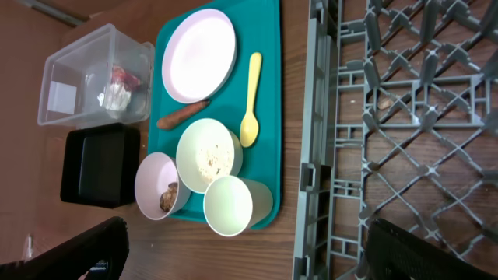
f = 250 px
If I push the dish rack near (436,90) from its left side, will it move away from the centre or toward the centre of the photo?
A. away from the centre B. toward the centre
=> A.
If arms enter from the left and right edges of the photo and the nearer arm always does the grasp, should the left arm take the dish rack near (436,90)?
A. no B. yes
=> A.
